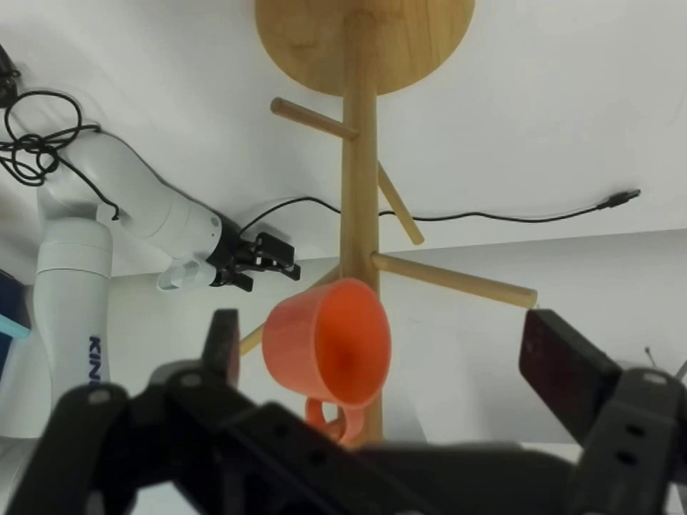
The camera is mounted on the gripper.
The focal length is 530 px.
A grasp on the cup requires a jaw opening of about 0.061 m.
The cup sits 0.236 m from the camera.
